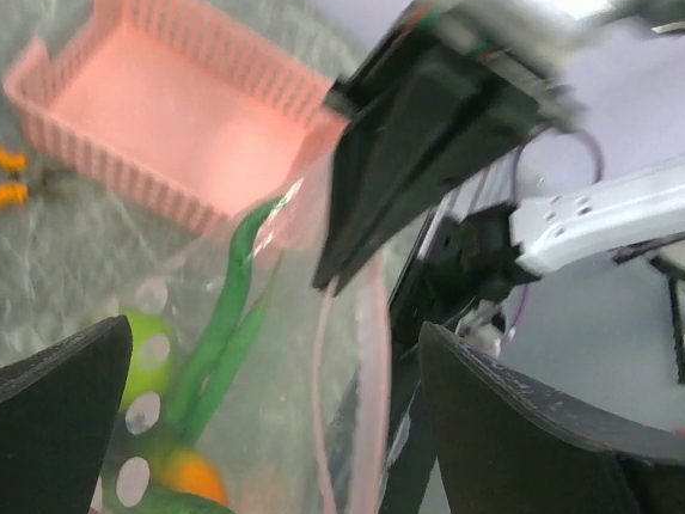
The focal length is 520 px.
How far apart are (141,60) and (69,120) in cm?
11.5

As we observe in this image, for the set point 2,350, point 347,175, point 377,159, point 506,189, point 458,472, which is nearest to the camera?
point 458,472

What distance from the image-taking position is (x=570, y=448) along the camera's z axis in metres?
0.069

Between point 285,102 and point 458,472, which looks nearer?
point 458,472

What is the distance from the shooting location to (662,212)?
1.395 ft

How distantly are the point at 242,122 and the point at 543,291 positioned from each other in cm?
46.2

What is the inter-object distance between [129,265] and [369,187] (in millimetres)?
335

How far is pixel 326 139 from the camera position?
60.1 centimetres

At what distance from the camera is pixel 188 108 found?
569 millimetres

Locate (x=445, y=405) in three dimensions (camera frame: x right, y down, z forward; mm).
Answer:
(23, 34, 120)

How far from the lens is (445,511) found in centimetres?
54.3

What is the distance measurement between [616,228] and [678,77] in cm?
31.6

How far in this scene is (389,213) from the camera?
233 mm

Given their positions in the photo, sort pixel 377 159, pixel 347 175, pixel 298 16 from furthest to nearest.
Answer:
pixel 298 16 > pixel 347 175 > pixel 377 159

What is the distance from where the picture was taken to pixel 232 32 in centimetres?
54.6

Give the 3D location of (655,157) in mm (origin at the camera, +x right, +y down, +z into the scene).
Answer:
(418, -133, 731)

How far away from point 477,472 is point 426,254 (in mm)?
563

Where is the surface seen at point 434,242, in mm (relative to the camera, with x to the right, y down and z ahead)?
(115, -19, 668)

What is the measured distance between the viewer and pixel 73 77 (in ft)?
1.677

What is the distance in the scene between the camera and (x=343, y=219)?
24.8 cm

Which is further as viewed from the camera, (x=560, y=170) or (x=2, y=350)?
(x=560, y=170)

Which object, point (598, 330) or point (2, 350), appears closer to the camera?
point (2, 350)

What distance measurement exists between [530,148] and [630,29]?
0.208 m
